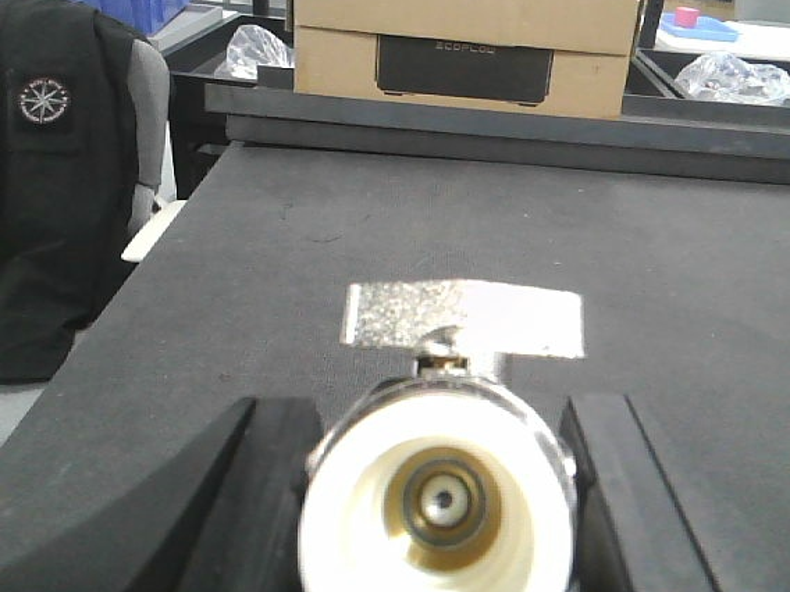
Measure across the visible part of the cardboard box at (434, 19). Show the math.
Actual size ≈ 47.4 cm
Endpoints: (294, 7), (632, 36)
Apparent size = √((632 - 294)² + (36 - 7)²) = 339 px
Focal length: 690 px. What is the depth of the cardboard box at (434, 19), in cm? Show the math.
Distance = focal length · actual size / apparent size = 690 · 47.4 / 339 = 96.5 cm
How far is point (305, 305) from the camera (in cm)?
63.9
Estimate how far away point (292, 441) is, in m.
0.098
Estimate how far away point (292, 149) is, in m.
0.982
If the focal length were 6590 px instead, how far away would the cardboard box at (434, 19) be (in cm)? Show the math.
Distance = focal length · actual size / apparent size = 6590 · 47.4 / 339 = 921.4 cm
